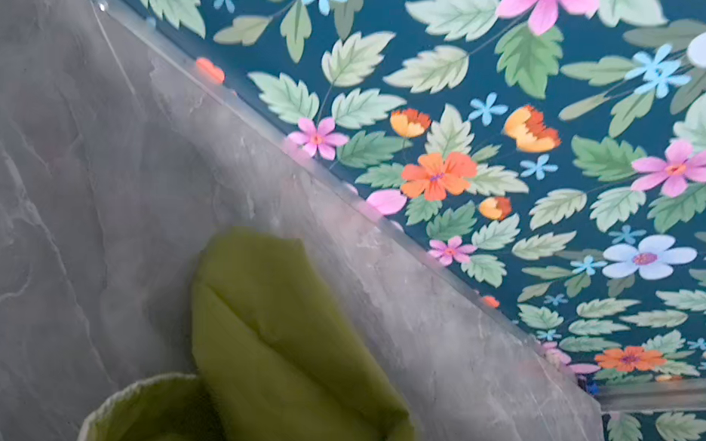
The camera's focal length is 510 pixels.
Need to know the nearer one: the spot at x=433, y=7 or the spot at x=317, y=393.
Answer: Pretty sure it's the spot at x=317, y=393.
Need to know the nearer one: the spot at x=249, y=108 or the spot at x=569, y=252.
Answer: Pretty sure it's the spot at x=249, y=108.
Need to know the nearer one: the spot at x=337, y=249 or the spot at x=136, y=144.
Answer: Pretty sure it's the spot at x=136, y=144.
Tell me the distance from the camera to the spot at x=327, y=357. [centimetres]
Answer: Maybe 36.3cm.
Find the real distance, not the image one, between the spot at x=136, y=144 and the spot at x=569, y=252. [centimetres]
Answer: Best guess: 52.0cm.
